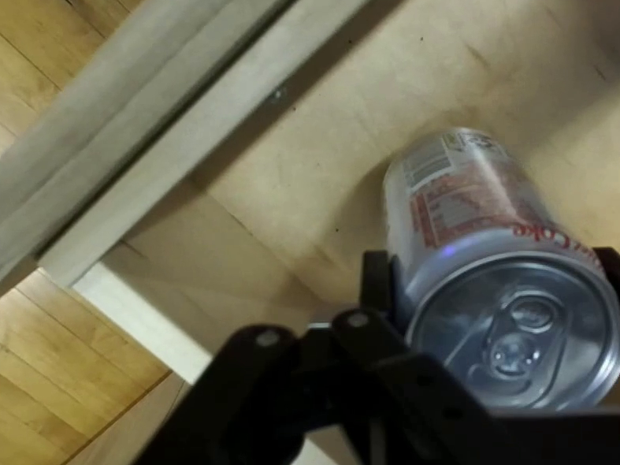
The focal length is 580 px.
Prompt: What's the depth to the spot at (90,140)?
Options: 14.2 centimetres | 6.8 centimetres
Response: 14.2 centimetres

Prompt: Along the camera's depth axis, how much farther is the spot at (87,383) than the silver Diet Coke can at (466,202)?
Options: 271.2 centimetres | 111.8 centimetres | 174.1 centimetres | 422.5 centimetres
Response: 111.8 centimetres

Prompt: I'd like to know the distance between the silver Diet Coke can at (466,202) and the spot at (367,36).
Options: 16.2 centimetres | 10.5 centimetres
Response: 10.5 centimetres

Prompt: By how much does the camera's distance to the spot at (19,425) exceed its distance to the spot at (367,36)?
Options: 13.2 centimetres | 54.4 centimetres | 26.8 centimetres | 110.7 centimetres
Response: 110.7 centimetres

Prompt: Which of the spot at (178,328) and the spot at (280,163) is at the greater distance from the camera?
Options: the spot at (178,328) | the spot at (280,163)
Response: the spot at (280,163)

